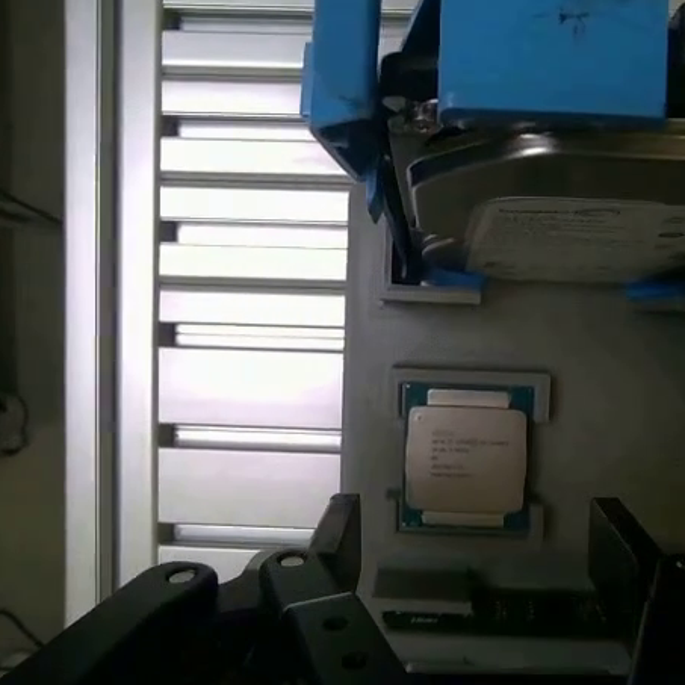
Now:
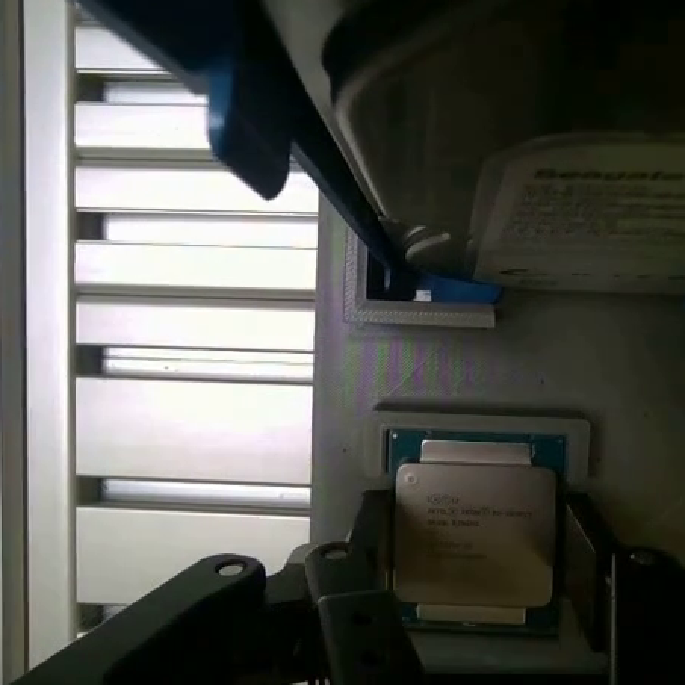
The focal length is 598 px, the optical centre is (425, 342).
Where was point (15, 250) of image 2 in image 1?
[111, 250]
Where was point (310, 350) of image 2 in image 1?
[341, 325]
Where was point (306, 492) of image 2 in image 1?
[337, 433]
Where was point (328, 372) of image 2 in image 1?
[357, 341]
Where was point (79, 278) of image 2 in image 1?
[162, 272]
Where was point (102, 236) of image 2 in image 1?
[179, 239]
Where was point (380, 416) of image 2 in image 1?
[396, 372]
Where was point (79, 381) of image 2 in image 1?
[161, 351]
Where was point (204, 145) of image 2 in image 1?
[260, 171]
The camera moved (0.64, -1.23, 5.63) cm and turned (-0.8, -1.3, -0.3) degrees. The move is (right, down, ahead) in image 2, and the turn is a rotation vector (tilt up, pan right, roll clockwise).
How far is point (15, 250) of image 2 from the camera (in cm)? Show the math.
Same point in image 1: (111, 250)
Lens distortion: small
Without the rotation = (111, 250) rotated by (0.8, 1.3, 0.3) degrees = (128, 241)
Disparity in x = 128 − 15 = 113 px
Pixels from centre = 128 − 425 = -297 px
Depth = (focal length × move right − pixels from centre × move ahead) ÷ disparity = (598 × 0.64 − (-297) × 5.63) ÷ 113 = (382.72 − (-1672.11)) ÷ 113 = 2054.83 ÷ 113 = 18.2 cm
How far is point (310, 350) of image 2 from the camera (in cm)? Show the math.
Same point in image 1: (341, 325)
Lens distortion: small
Without the rotation = (341, 325) rotated by (0.8, 1.3, 0.3) degrees = (355, 316)
Disparity in x = 355 − 310 = 45 px
Pixels from centre = 355 − 425 = -70 px
Depth = (focal length × move right − pixels from centre × move ahead) ÷ disparity = (598 × 0.64 − (-70) × 5.63) ÷ 45 = (382.72 − (-394.1)) ÷ 45 = 776.82 ÷ 45 = 17.3 cm
